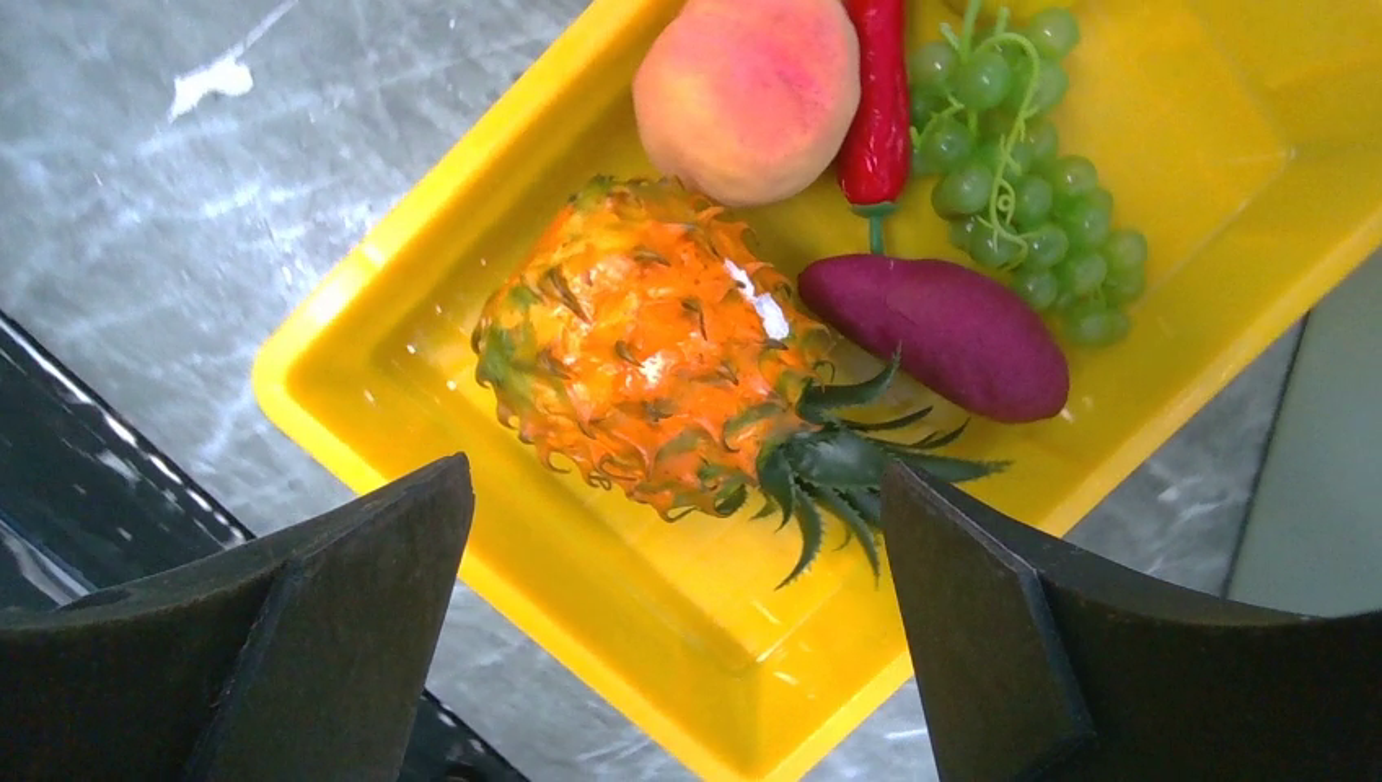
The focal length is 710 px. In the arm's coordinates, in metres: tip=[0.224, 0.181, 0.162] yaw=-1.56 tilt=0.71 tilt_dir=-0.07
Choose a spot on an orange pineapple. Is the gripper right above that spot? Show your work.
Orange pineapple: pixel (649, 349)
Where the gripper would land: (672, 424)
Gap right in the picture ≈ -0.006 m
Gap up in the picture ≈ 0.021 m
Picture right, in the arm's axes = (cos(yaw), sin(yaw)) = (cos(-1.56), sin(-1.56)) = (0.011, -1.000)
Picture up, in the arm's axes = (-sin(yaw), cos(yaw)) = (1.000, 0.011)
Move = gap right × picture right + gap up × picture up = -0.006 × (0.011, -1.000) + 0.021 × (1.000, 0.011) = (0.021, 0.006) m
Goal = tip + move = (0.224, 0.181) + (0.021, 0.006) = (0.245, 0.187) m
Distance to move = √(0.021² + 0.006²) = 0.022 m
Lined up (within 0.02 m)? 0.022 ≥ 0.02, so no
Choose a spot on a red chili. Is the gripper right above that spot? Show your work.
Red chili: pixel (871, 163)
Where the gripper would land: (672, 424)
Gap right in the picture ≈ 0.075 m
Gap up in the picture ≈ 0.082 m
Picture right, in the arm's axes = (cos(yaw), sin(yaw)) = (cos(-1.56), sin(-1.56)) = (0.011, -1.000)
Picture up, in the arm's axes = (-sin(yaw), cos(yaw)) = (1.000, 0.011)
Move = gap right × picture right + gap up × picture up = 0.075 × (0.011, -1.000) + 0.082 × (1.000, 0.011) = (0.083, -0.074) m
Goal = tip + move = (0.224, 0.181) + (0.083, -0.074) = (0.307, 0.107) m
Distance to move = √(0.083² + (-0.074)²) = 0.111 m
Lined up (within 0.02 m)? 0.111 ≥ 0.02, so no
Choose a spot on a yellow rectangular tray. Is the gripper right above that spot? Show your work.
Yellow rectangular tray: pixel (1221, 109)
Where the gripper would land: (672, 424)
Gap right in the picture ≈ 0.235 m
Gap up in the picture ≈ 0.110 m
Picture right, in the arm's axes = (cos(yaw), sin(yaw)) = (cos(-1.56), sin(-1.56)) = (0.011, -1.000)
Picture up, in the arm's axes = (-sin(yaw), cos(yaw)) = (1.000, 0.011)
Move = gap right × picture right + gap up × picture up = 0.235 × (0.011, -1.000) + 0.110 × (1.000, 0.011) = (0.113, -0.234) m
Goal = tip + move = (0.224, 0.181) + (0.113, -0.234) = (0.337, -0.053) m
Distance to move = √(0.113² + (-0.234)²) = 0.260 m
Lined up (within 0.02 m)? 0.260 ≥ 0.02, so no
